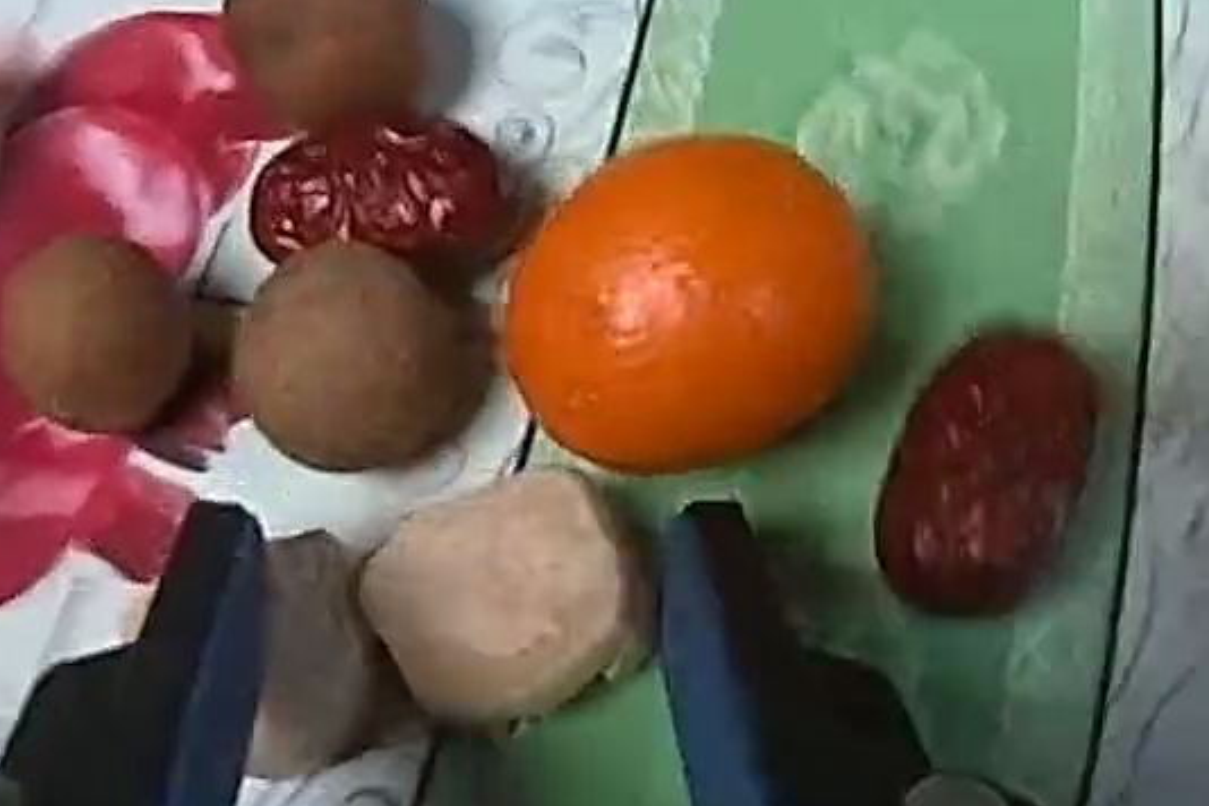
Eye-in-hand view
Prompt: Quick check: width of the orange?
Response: I'd put it at 1.3 inches.

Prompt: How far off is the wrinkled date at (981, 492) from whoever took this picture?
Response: 4.2 inches.

